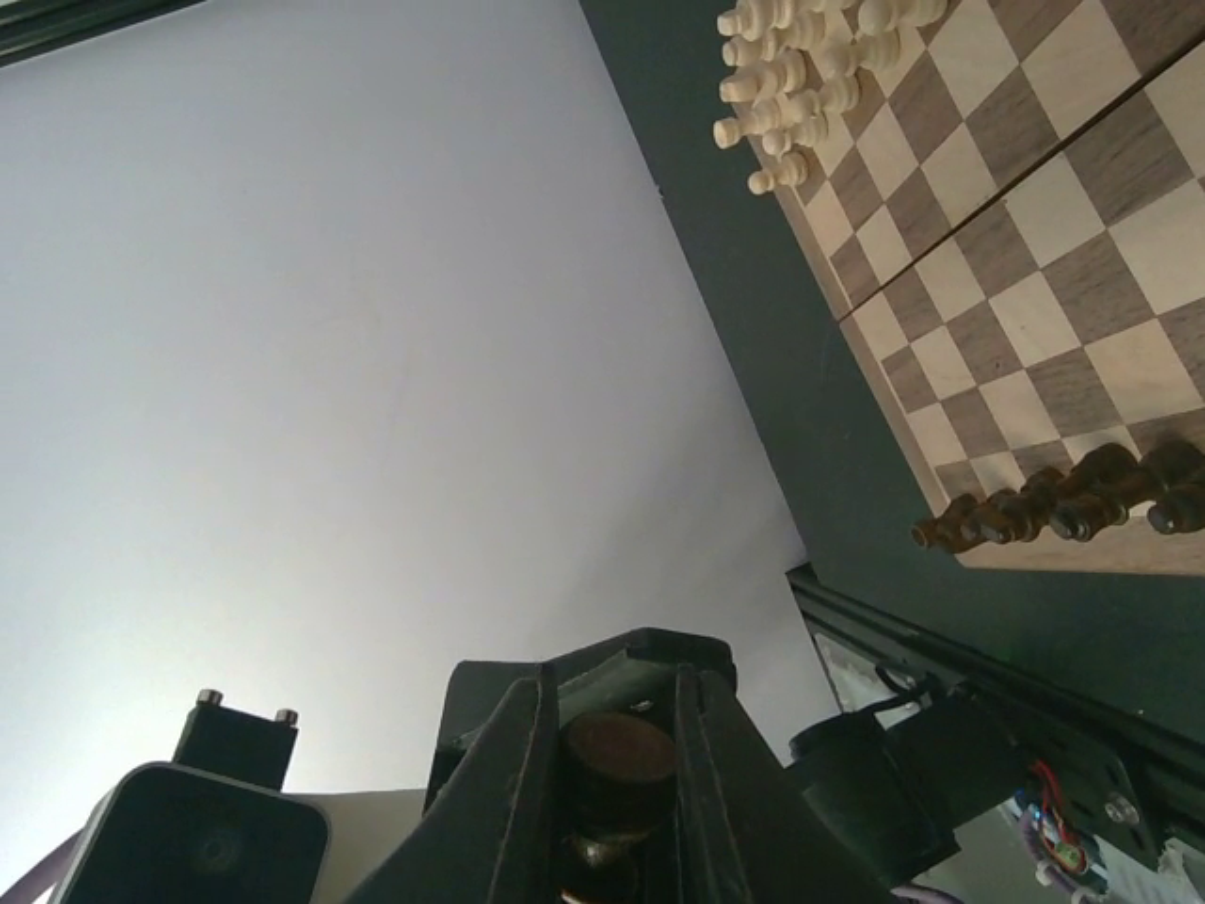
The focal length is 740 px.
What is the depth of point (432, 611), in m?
0.700
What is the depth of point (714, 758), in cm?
6.7
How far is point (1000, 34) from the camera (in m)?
0.227
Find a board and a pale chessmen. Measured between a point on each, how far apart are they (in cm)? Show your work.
Board: at (1040, 339), depth: about 26.4 cm
Pale chessmen: at (776, 76), depth: about 32.7 cm
Gap across the image: about 15.0 cm
Depth gap = 32.7 - 26.4 = 6.3 cm
Straight-line distance = sqrt(gap across the image^2 + depth gap^2) = sqrt(15.0^2 + 6.3^2) = 16.3 cm
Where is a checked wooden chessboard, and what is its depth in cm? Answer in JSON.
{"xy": [1002, 225], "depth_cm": 25.8}
